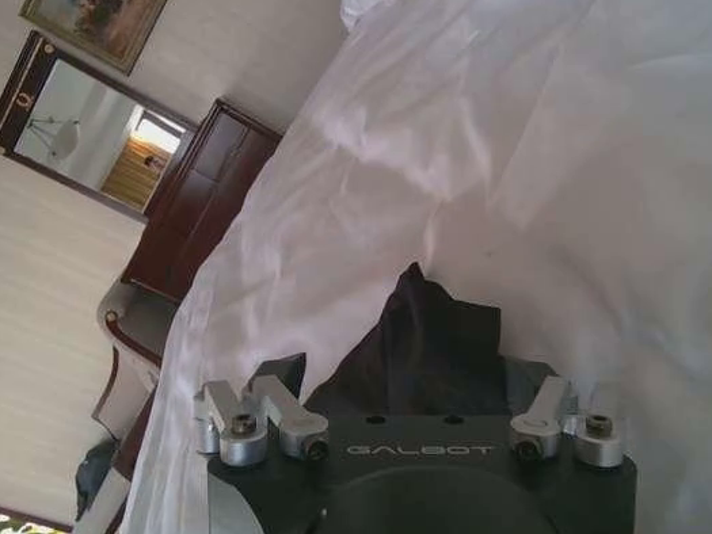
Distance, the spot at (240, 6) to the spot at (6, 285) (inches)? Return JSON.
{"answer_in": 89.6}
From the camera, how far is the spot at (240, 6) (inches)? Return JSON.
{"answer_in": 123.2}
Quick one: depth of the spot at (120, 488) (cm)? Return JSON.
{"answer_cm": 317.6}
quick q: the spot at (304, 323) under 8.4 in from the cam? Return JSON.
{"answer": false}
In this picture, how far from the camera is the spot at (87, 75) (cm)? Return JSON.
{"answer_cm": 308.2}
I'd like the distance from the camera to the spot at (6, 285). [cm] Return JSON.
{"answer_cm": 342.4}
